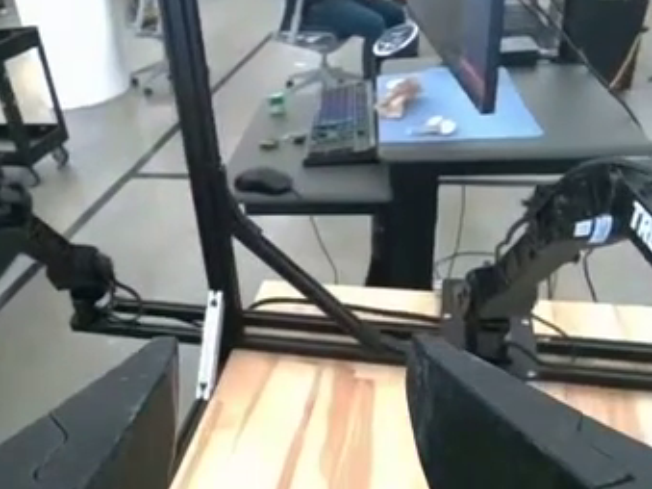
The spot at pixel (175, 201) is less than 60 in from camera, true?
No
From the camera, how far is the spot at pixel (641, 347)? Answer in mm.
Roughly 891 mm.
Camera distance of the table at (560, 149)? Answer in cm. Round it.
The depth is 116 cm.
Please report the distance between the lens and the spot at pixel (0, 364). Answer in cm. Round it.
221 cm or so.
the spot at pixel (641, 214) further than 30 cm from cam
Yes
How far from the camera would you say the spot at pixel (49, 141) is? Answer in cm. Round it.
The camera is 368 cm from the spot at pixel (49, 141).
